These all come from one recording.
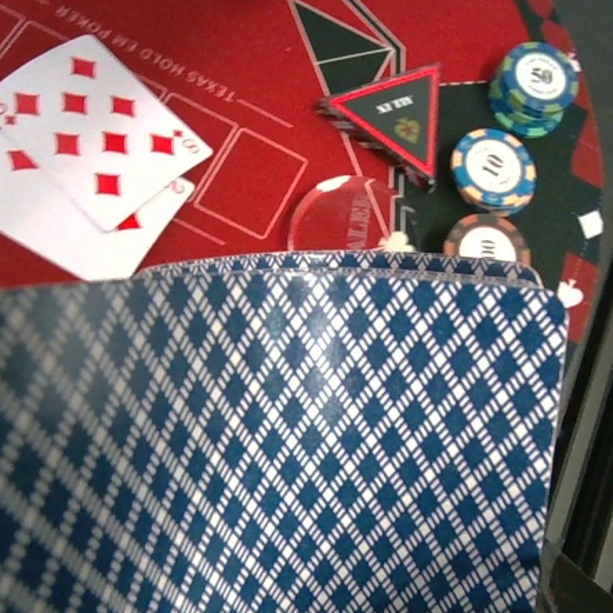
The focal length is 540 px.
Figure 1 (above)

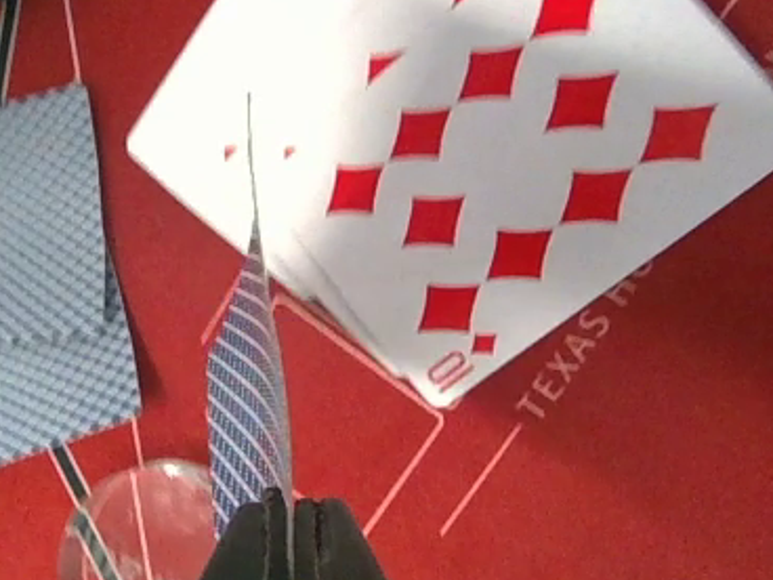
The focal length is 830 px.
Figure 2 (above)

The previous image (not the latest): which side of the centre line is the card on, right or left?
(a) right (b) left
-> b
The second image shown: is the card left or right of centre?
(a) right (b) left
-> a
